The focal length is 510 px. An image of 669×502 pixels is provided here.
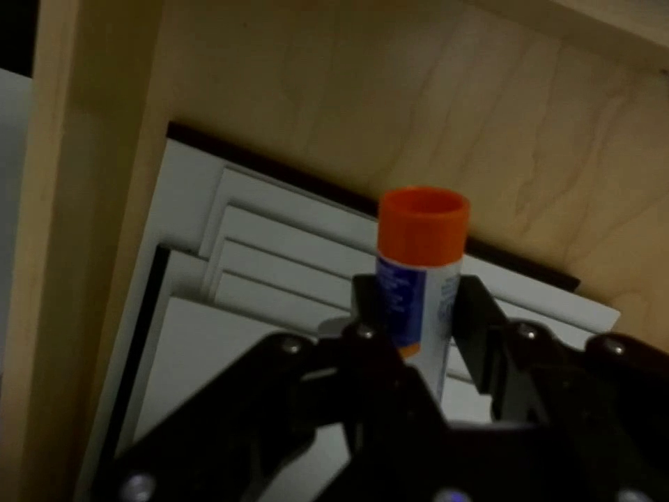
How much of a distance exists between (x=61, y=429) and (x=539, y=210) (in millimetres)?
290

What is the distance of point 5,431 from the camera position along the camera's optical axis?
0.753 feet

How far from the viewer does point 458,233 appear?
0.152 m

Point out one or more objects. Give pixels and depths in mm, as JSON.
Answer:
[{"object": "glue stick", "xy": [424, 230], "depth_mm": 149}]

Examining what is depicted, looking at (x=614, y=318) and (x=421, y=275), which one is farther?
(x=614, y=318)

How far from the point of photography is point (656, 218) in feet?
0.906

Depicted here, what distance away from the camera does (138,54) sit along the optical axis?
0.718 feet

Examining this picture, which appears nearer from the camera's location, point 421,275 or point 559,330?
point 421,275

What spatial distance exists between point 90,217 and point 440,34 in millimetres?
180

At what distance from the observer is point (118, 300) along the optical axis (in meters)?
0.291

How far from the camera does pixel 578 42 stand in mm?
228

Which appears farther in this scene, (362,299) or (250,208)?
(250,208)

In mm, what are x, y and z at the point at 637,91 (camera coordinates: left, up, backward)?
(-145, 76, -249)

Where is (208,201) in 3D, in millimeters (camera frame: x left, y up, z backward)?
(66, 26, -264)

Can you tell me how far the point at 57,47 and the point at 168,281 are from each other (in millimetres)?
140

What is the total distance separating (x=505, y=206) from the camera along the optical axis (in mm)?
274

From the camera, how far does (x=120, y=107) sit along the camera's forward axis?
21.9cm

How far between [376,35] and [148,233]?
0.153m
